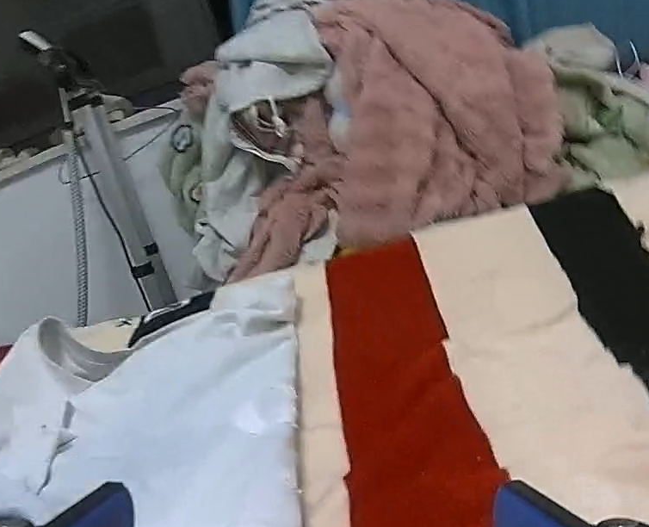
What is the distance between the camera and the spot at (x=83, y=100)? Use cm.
around 131.6 centimetres

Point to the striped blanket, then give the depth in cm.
(x=478, y=356), 43.6 centimetres

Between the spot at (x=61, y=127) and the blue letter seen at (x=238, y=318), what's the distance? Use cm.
not in the image

